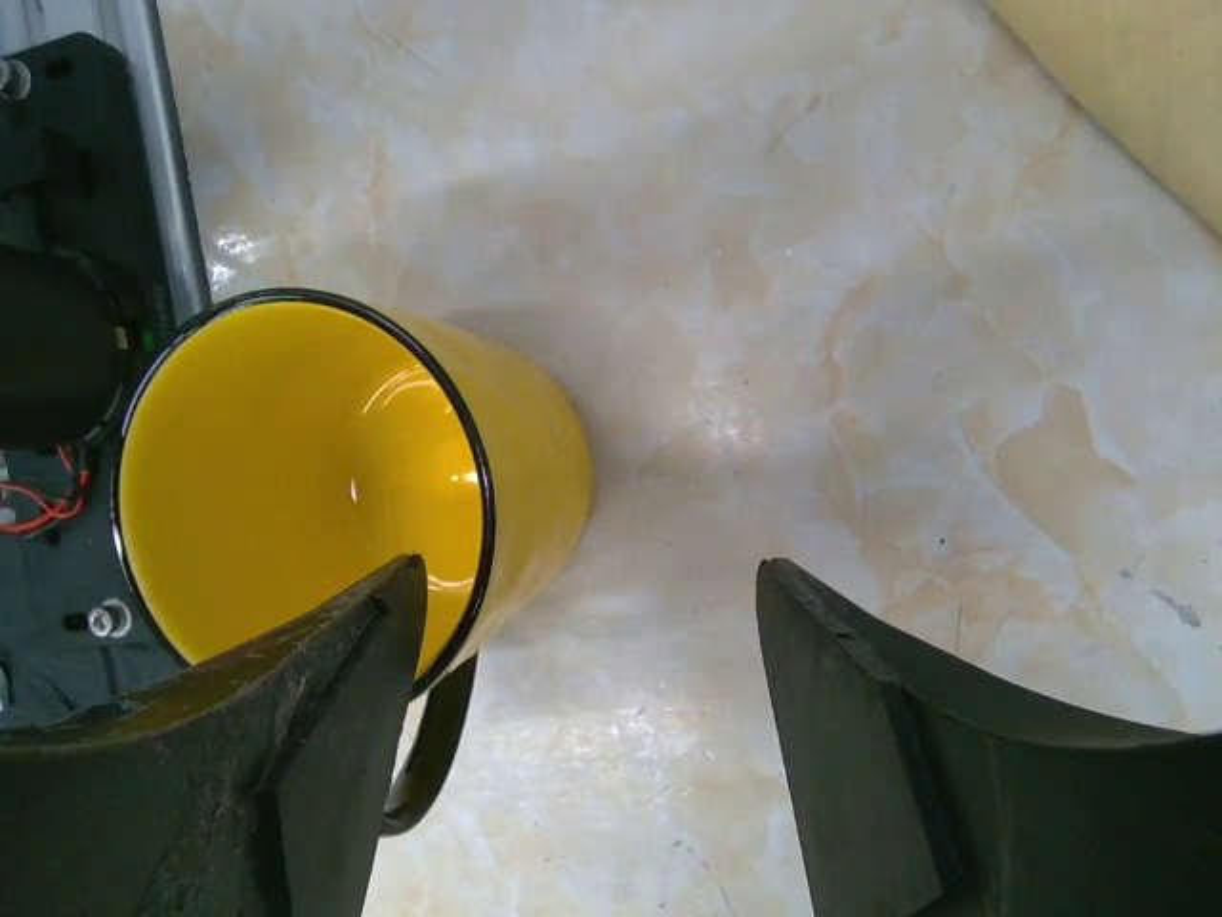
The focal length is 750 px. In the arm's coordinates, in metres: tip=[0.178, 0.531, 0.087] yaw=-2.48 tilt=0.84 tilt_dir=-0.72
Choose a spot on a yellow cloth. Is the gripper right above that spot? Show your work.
Yellow cloth: pixel (1138, 62)
Going straight down, the gripper lands at: (644, 523)
Error right in the image ≈ 0.112 m
Error up in the image ≈ 0.107 m
Image right, in the arm's axes = (cos(yaw), sin(yaw)) = (cos(-2.48), sin(-2.48)) = (-0.789, -0.614)
Image up, in the arm's axes = (-sin(yaw), cos(yaw)) = (0.614, -0.789)
Move = error right × image right + error up × image up = 0.112 × (-0.789, -0.614) + 0.107 × (0.614, -0.789) = (-0.023, -0.153) m
Goal = tip + move = (0.178, 0.531) + (-0.023, -0.153) = (0.155, 0.378) m
Length of the move = √((-0.023)² + (-0.153)²) = 0.155 m
Lined up (within 0.02 m)? 0.155 ≥ 0.02, so no
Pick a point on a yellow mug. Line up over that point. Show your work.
Yellow mug: pixel (312, 438)
Going straight down, the gripper lands at: (644, 523)
Error right in the image ≈ -0.086 m
Error up in the image ≈ 0.024 m
Image right, in the arm's axes = (cos(yaw), sin(yaw)) = (cos(-2.48), sin(-2.48)) = (-0.789, -0.614)
Image up, in the arm's axes = (-sin(yaw), cos(yaw)) = (0.614, -0.789)
Move = error right × image right + error up × image up = -0.086 × (-0.789, -0.614) + 0.024 × (0.614, -0.789) = (0.083, 0.034) m
Goal = tip + move = (0.178, 0.531) + (0.083, 0.034) = (0.261, 0.565) m
Length of the move = √(0.083² + 0.034²) = 0.090 m
Lined up before the move (within 0.02 m)? 0.090 ≥ 0.02, so no
